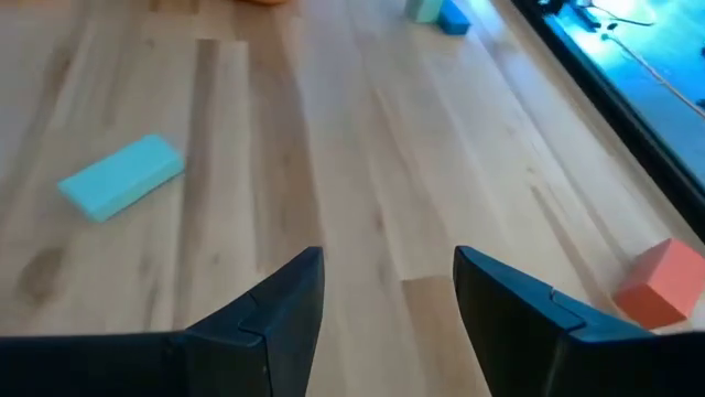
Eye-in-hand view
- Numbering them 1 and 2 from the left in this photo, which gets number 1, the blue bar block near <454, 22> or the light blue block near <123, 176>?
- The light blue block
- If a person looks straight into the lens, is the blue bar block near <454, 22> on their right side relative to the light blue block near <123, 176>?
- No
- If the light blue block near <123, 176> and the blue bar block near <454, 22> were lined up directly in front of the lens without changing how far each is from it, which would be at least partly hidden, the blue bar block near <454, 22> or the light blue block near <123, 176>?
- The blue bar block
